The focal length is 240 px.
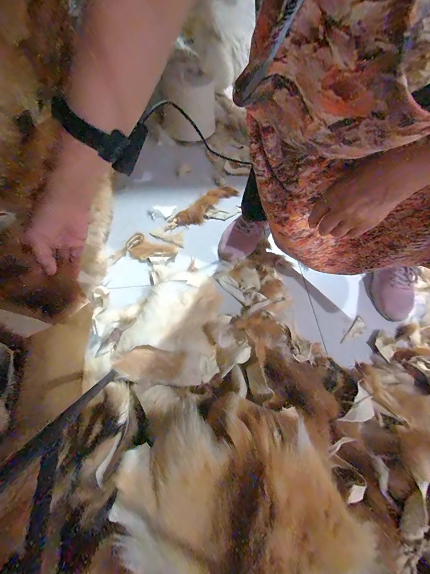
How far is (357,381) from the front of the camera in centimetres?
46.1

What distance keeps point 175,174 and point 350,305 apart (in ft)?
2.169

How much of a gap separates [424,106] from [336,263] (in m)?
0.408

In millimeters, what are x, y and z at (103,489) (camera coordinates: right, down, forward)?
(-135, 245, 295)

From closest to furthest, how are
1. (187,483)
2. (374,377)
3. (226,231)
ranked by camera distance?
(187,483)
(374,377)
(226,231)

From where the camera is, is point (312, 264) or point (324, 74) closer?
point (324, 74)

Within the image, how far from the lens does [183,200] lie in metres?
0.752

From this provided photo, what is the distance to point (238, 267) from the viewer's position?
625 millimetres

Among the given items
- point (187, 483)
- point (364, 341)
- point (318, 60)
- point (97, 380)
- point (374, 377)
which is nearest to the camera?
point (318, 60)

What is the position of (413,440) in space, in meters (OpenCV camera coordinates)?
(0.312, 0.242, 0.384)

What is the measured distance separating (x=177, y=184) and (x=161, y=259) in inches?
12.26

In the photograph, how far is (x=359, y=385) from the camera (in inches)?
17.85

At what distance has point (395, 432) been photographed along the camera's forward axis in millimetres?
412

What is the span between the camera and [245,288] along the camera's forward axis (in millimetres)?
597

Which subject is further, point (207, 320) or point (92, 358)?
point (207, 320)

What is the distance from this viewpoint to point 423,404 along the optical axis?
435mm

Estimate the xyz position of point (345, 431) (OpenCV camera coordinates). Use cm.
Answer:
(24.1, 26.7, 45.2)

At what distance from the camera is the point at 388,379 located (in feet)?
1.586

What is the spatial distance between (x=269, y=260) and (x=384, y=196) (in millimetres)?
372

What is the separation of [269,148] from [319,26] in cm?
18.8

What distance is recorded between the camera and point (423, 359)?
526 millimetres

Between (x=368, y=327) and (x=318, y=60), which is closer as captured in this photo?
(x=318, y=60)

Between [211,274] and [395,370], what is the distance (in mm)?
448
